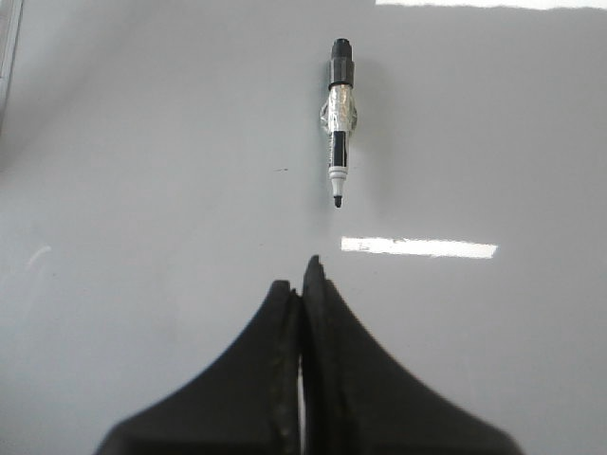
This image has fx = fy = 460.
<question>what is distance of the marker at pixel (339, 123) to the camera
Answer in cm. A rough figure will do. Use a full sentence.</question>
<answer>The camera sees the marker at pixel (339, 123) at a depth of 36 cm.</answer>
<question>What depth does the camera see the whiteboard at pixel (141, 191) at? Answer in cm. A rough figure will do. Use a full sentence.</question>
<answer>From the lens, the whiteboard at pixel (141, 191) is about 37 cm away.</answer>
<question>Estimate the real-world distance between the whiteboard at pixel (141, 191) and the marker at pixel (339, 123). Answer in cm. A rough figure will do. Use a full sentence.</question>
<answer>Measured point to point, the whiteboard at pixel (141, 191) and the marker at pixel (339, 123) are 17 cm apart.</answer>
